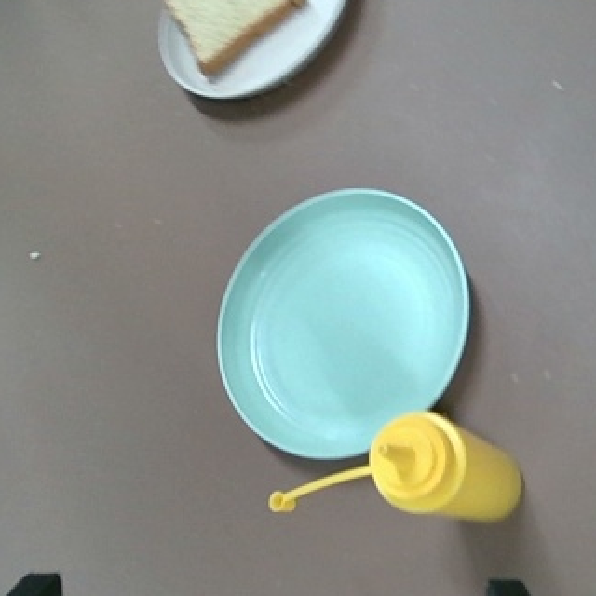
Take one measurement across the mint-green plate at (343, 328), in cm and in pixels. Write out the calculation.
Physical size ≈ 19.6 cm
Edge pixels: (232, 397), (452, 244)
Apparent size = √((452 − 232)² + (397 − 244)²) = 268 px
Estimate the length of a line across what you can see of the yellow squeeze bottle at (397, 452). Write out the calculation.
Physical size ≈ 4.0 cm
Edge pixels: (395, 505), (399, 418)
Apparent size = √((399 − 395)² + (505 − 418)²) = 87 px
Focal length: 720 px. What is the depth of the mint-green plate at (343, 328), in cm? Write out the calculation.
Distance from the camera = focal length × physical size / apparent size = 720 × 19.6 / 268 = 52.7 cm
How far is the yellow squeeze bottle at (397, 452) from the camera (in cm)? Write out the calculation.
Distance from the camera = focal length × physical size / apparent size = 720 × 4.0 / 87 = 33.1 cm
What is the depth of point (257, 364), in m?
0.552
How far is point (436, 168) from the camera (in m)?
0.538
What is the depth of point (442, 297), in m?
0.499
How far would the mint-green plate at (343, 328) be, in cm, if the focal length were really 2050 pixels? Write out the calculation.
Distance from the camera = focal length × physical size / apparent size = 2050 × 19.6 / 268 = 149.9 cm
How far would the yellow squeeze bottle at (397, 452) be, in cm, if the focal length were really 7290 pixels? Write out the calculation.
Distance from the camera = focal length × physical size / apparent size = 7290 × 4.0 / 87 = 335.2 cm
